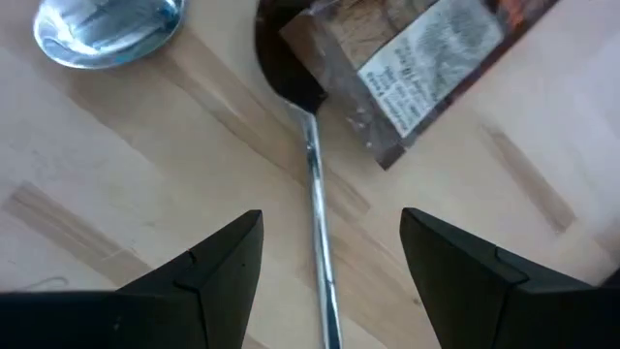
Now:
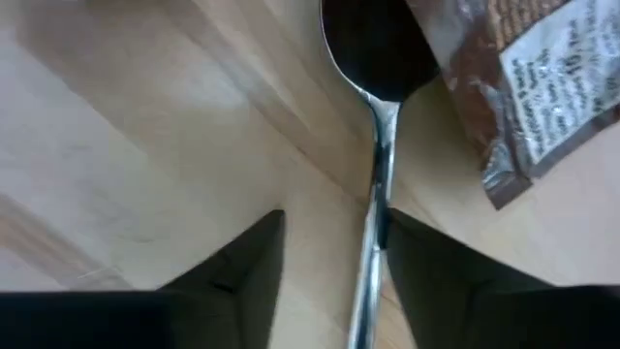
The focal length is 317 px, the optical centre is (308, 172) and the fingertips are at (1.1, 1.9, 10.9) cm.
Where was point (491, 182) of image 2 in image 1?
[379, 153]
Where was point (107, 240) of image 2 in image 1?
[125, 228]
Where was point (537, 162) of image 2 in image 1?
[404, 136]
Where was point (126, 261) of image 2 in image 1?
[139, 243]
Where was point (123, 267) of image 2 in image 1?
[136, 248]
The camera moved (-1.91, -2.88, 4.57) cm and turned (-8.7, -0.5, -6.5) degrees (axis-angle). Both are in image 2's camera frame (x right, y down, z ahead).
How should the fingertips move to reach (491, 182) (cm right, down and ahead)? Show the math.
Same point in image 1: (379, 153)
Lens distortion: small
With the camera's turn undone = (379, 153) rotated by (8.7, 0.5, 6.5) degrees = (388, 112)
Shift in x = 388 - 491 = -103 px
Pixels from centre = 388 - 308 = 80 px
Depth = (focal length * move right - pixels from centre * move ahead) / shift = (317 * (-1.91) - 80 * 4.57) / (-103) = (-605.47 - 365.6) / (-103) = -971.07 / (-103) = 9.4 cm
Right of the camera = (x - centre x) * depth / focal length = (491 - 308) * 9.4 / 317 = 5.4 cm
Down from the camera = (y - centre y) * depth / focal length = (182 - 172) * 9.4 / 317 = 0.3 cm
From the fingertips = (right, down, depth) - fingertips = (5.4, 0.3, 9.4) - (1.1, 1.9, 10.9) = (4.3, -1.6, -1.5) cm
Between the fingers? no
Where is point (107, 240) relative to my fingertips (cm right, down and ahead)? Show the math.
Same point in image 1: (125, 228)
Lens distortion: small
With the camera's turn undone = (125, 228) rotated by (8.7, 0.5, 6.5) degrees = (128, 159)
Shift in y = 159 - 240 = -81 px
Pixels from centre = 159 - 172 = -13 px
Depth = (focal length * move down - pixels from centre * move ahead) / shift = (317 * (-2.88) - (-13) * 4.57) / (-81) = (-912.96 - (-59.41)) / (-81) = -853.55 / (-81) = 10.5 cm
Right of the camera: about -6.8 cm
Down from the camera: about 2.3 cm
From the fingertips = (right, down, depth) - fingertips = (-6.8, 2.3, 10.5) - (1.1, 1.9, 10.9) = (-7.9, 0.4, -0.4) cm
Between the fingers? no
